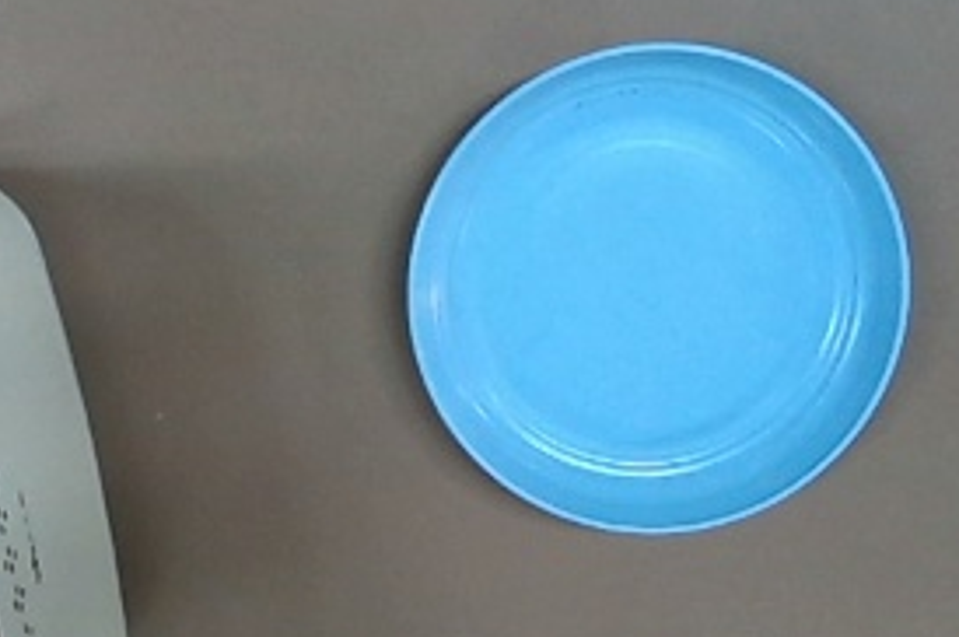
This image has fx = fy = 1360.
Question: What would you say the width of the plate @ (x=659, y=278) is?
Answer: ~19.7 centimetres

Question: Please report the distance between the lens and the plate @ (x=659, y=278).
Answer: ~55.1 centimetres

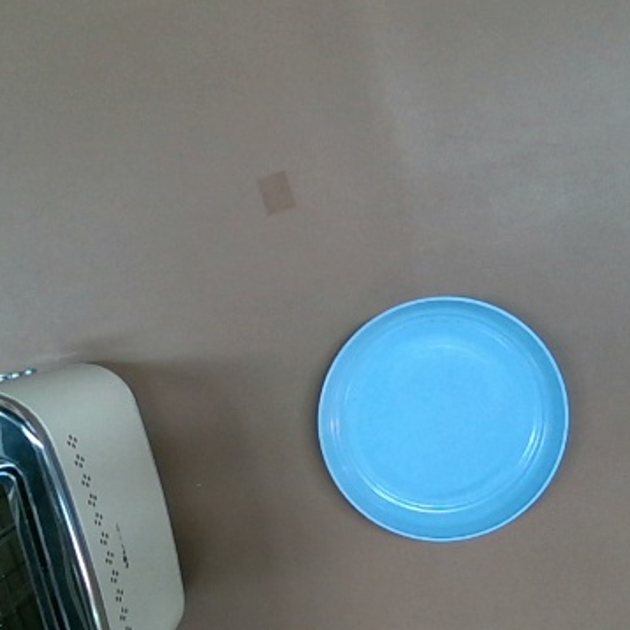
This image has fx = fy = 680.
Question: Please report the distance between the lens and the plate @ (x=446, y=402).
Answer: ~55.4 centimetres

